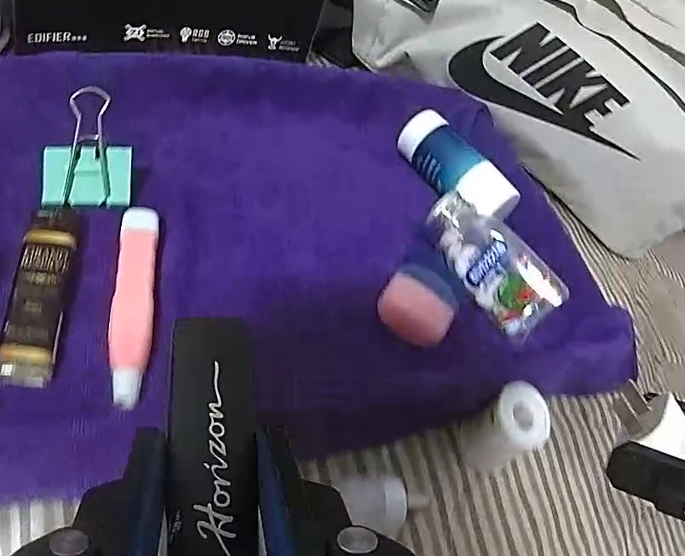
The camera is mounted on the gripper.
ok so the purple towel seen at (267,193) and the surface at (96,456), which one is further away from the camera in this shot
Answer in a sentence.
That's the purple towel seen at (267,193).

So is the surface at (647,240) further from the camera than 80 centimetres, would you say? (Y/N)
N

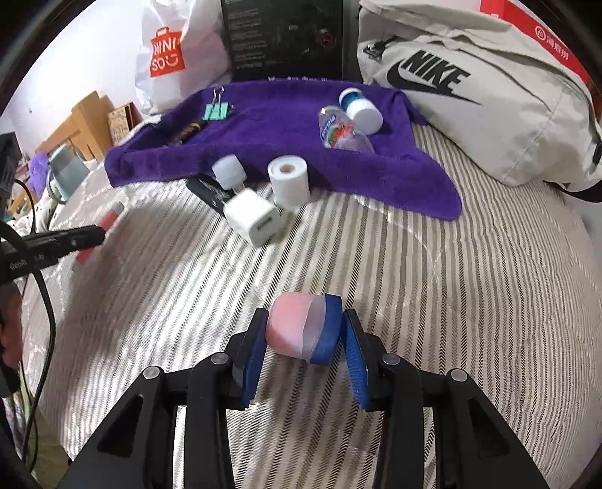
ok so the pink-and-blue jar seen at (303,327) and the purple towel seen at (286,128), which one is further away from the camera in this shot
Answer in a sentence.
That's the purple towel.

So is the surface at (294,143) further from the camera than 10 centimetres, would you say? (Y/N)
Y

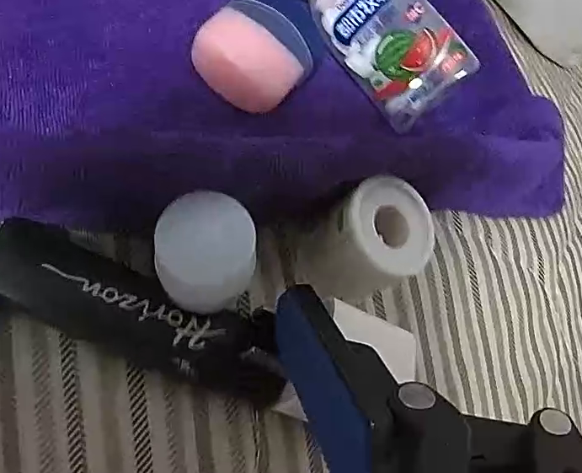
ok so the surface at (56,32) and the black case seen at (132,316), which one is further away from the camera in this shot
Answer in a sentence.
That's the surface at (56,32).

So is the surface at (44,33) further from the camera than 30 centimetres, would you say? (Y/N)
N

